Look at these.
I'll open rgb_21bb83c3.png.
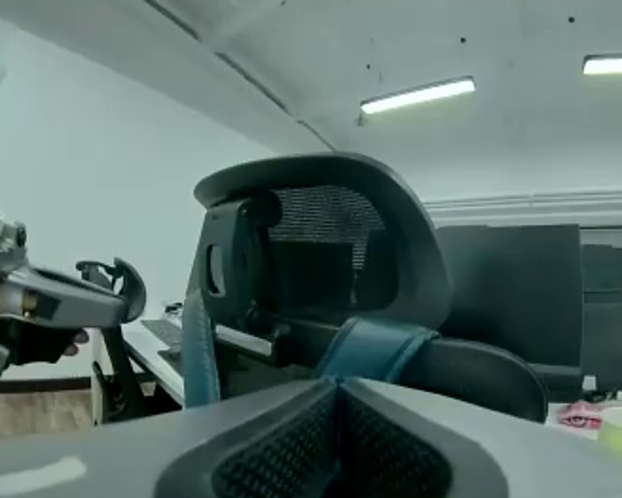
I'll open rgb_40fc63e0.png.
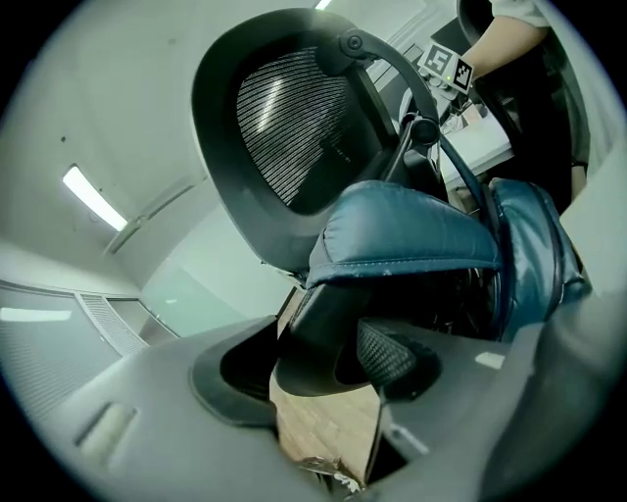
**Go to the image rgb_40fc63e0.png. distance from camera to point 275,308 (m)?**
2.82m

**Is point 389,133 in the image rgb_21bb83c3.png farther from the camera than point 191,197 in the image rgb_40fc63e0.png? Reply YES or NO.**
YES

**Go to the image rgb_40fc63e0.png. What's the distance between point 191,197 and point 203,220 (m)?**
0.60m

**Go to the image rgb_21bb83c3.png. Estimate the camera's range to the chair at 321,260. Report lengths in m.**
0.28m

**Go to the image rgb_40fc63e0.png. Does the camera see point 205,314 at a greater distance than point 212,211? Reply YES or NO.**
NO

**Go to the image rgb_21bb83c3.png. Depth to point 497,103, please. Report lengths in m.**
2.60m

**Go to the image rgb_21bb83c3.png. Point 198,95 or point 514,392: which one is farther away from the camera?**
point 198,95

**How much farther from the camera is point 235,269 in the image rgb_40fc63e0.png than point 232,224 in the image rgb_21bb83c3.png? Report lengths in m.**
2.28m

